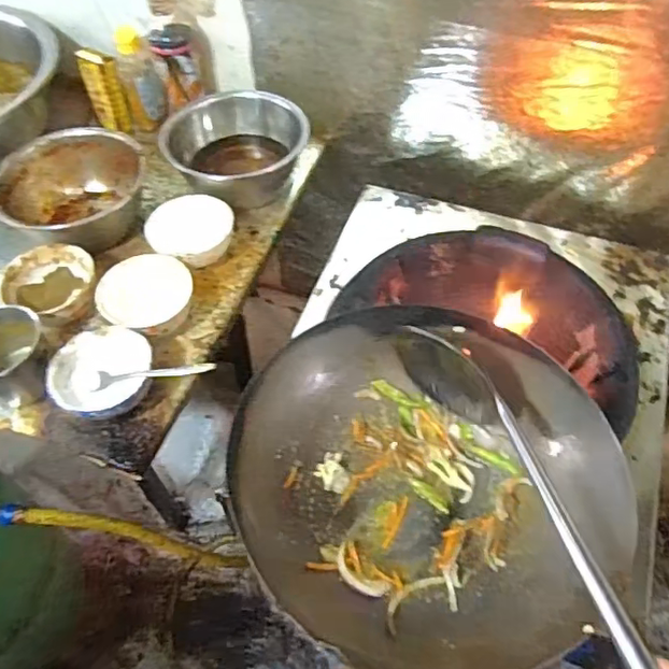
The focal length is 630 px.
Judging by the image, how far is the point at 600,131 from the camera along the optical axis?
2.677ft

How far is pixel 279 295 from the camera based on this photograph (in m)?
1.314

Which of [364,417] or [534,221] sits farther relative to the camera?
[534,221]

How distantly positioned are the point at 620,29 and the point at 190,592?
119.9 cm

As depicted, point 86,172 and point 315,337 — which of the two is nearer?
point 315,337

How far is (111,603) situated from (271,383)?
86.3cm

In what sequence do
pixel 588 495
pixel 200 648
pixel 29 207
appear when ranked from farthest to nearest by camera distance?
pixel 200 648 → pixel 29 207 → pixel 588 495

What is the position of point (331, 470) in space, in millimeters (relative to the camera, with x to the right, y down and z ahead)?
(-3, 133, 612)

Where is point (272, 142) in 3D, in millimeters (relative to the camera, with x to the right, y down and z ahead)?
(-93, -290, 945)

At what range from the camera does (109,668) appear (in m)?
1.148

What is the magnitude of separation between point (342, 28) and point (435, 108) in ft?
0.564

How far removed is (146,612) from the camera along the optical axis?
4.009 ft

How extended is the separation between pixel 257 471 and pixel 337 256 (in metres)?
0.408

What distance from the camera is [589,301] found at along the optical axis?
0.801m

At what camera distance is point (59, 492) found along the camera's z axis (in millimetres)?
1351

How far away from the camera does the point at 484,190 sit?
0.966 m

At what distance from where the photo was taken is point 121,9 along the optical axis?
0.967 m

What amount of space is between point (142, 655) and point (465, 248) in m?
0.961

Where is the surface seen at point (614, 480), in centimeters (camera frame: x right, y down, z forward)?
(24.0, 12.5, 53.6)

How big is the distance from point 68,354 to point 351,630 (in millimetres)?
429

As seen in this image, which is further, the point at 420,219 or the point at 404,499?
the point at 420,219

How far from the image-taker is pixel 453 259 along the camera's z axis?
85.3 cm

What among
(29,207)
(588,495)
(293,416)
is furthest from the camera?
(29,207)
